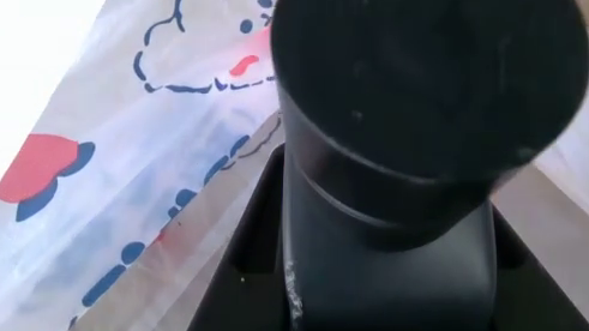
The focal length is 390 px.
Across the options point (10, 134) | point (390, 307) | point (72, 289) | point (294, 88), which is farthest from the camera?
point (72, 289)

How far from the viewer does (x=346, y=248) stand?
6.6 centimetres

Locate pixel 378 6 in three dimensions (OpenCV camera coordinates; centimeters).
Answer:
(1.0, -1.9, 4.5)

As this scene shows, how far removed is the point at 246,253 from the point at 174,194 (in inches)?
3.25

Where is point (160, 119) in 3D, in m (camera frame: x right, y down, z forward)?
(-0.049, -0.017, 0.149)

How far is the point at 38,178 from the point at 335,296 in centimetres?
10.0

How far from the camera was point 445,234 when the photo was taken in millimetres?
67

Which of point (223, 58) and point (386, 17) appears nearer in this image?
point (386, 17)

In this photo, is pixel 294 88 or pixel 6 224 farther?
pixel 6 224

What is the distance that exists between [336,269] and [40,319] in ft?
0.398

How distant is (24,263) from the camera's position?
127 mm

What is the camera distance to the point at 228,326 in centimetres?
7.1

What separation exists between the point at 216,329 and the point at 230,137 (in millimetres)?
114

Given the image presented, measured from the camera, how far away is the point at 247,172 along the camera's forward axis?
20.3 cm

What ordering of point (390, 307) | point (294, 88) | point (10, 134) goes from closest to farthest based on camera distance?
point (294, 88), point (390, 307), point (10, 134)

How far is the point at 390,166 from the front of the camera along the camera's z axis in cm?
4.0

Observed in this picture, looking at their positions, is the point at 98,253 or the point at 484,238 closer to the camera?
the point at 484,238

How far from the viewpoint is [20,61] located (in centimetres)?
10.5

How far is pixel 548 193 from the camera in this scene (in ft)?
0.597

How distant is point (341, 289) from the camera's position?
0.066m

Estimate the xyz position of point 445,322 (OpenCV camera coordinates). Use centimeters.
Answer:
(2.6, 2.7, 6.5)

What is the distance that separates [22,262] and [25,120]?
0.046m
